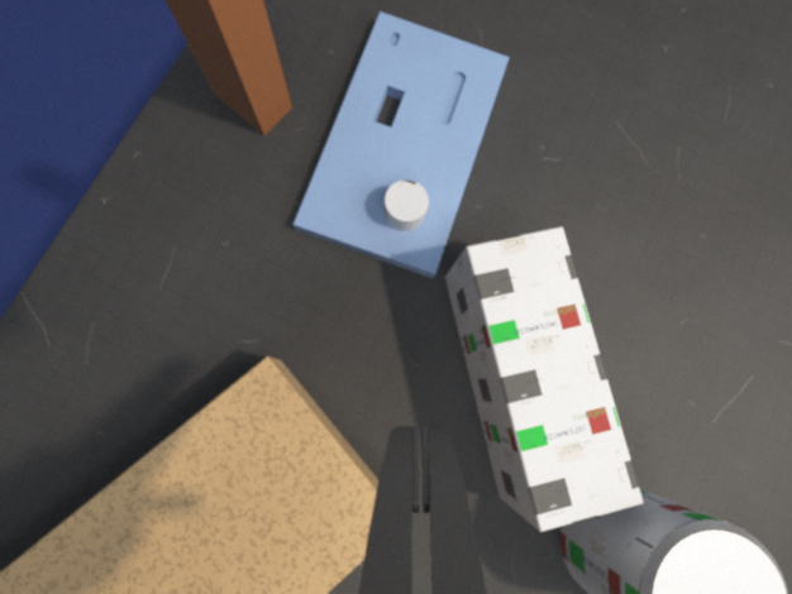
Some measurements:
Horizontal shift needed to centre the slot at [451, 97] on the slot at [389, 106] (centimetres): 4.8
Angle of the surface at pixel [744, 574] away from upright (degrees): 90
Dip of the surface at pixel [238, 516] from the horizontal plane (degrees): 0
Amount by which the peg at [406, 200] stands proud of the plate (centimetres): 2.3
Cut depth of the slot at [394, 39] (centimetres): 0.4
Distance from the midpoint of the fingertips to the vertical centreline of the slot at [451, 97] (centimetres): 22.9
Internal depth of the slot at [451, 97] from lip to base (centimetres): 0.4
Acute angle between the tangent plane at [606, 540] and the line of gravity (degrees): 0
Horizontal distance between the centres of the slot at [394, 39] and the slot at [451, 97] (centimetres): 6.4
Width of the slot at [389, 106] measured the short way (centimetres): 1.4
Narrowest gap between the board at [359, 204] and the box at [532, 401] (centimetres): 0.8
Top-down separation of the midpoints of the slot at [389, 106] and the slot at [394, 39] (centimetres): 5.6
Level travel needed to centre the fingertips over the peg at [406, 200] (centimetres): 13.5
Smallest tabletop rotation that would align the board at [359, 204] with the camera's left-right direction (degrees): 71
